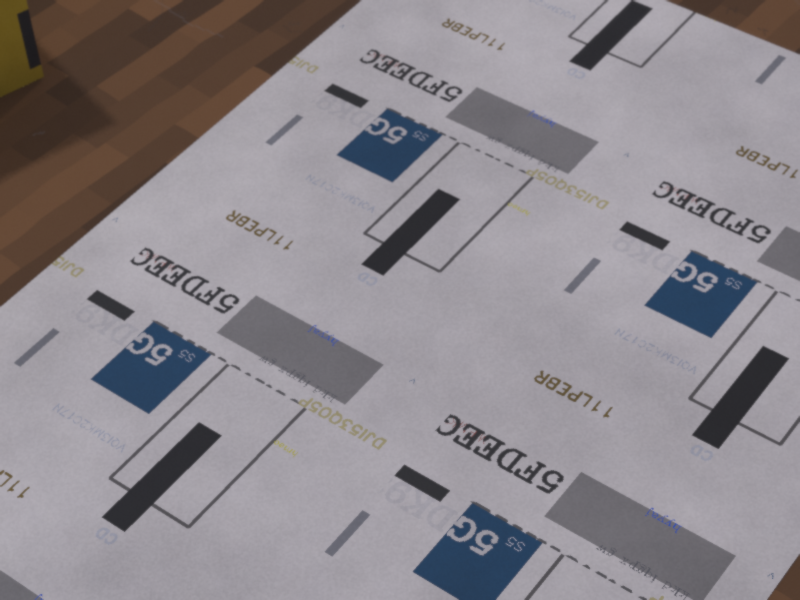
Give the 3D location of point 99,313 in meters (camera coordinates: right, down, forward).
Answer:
(-0.079, 0.004, 0.485)

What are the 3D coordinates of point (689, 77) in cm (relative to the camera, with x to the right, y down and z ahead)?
(8.6, -6.6, 54.1)

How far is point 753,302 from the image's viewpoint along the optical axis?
479 mm

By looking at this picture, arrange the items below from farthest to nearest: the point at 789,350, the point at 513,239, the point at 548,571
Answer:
the point at 513,239
the point at 789,350
the point at 548,571

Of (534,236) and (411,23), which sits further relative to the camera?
(411,23)

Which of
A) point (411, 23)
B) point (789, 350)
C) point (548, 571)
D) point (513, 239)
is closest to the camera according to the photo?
point (548, 571)

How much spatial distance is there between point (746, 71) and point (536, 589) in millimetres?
194

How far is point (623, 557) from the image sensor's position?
0.426m

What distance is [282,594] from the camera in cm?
42.3

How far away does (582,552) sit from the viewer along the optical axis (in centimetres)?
42.8

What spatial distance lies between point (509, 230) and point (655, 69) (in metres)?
0.080

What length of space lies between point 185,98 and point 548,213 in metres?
0.117

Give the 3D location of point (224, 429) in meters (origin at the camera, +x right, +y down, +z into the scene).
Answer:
(-0.044, 0.032, 0.456)

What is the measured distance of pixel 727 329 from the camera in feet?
1.553

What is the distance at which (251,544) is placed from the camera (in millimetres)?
432

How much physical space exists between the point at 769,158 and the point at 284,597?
194 mm

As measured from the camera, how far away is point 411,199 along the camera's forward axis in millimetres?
510

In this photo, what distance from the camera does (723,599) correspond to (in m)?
0.418

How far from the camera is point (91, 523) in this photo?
0.438 m

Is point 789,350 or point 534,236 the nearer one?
point 789,350

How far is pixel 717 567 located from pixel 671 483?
0.085 feet

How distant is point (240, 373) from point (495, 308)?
0.069m
